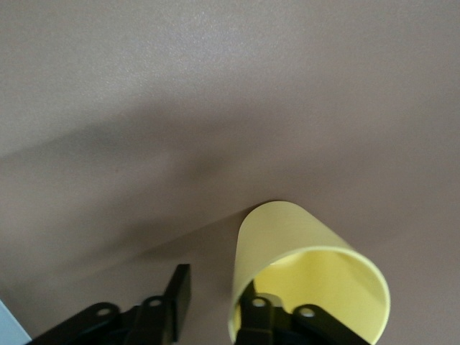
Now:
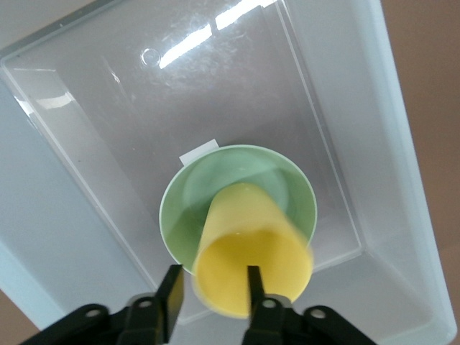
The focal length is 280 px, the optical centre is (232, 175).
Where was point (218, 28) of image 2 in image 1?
out of view
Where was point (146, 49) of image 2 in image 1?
out of view
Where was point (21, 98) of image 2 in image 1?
out of view
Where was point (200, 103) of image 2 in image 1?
out of view
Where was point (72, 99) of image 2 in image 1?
out of view
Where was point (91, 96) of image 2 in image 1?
out of view
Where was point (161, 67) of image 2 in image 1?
out of view
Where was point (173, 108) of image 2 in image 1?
out of view
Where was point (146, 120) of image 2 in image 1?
out of view
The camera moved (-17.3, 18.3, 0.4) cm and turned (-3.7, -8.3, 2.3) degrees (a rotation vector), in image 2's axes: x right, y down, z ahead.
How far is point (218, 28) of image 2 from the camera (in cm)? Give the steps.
Same point in image 1: out of view, so can't triangulate
Depth ≈ 20.9 cm
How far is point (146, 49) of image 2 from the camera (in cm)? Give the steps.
Same point in image 1: out of view, so can't triangulate
Depth ≈ 21.2 cm
